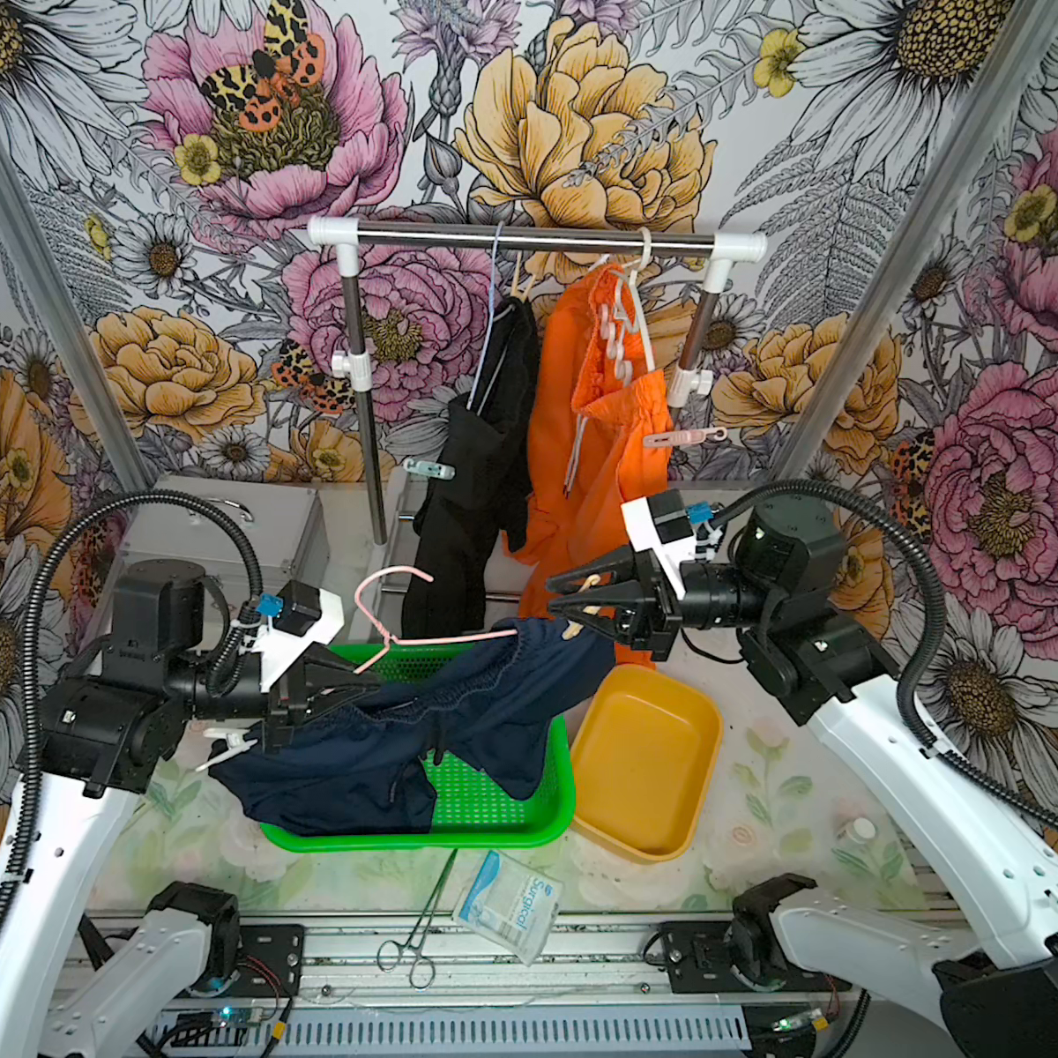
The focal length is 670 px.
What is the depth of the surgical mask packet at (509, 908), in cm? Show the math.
Actual span ≈ 10.7 cm
Opposite edges: (466, 886), (552, 929)
Span in pixels = sqrt((552 - 466)^2 + (929 - 886)^2) = 96 px
Distance from the camera = focal length * actual span / span in pixels = 670 * 10.7 / 96 = 74.7 cm
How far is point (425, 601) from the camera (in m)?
0.837
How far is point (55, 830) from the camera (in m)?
0.418
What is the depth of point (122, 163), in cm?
84.8
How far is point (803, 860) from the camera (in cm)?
83.5
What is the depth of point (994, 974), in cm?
44.3
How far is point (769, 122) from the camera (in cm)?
82.0
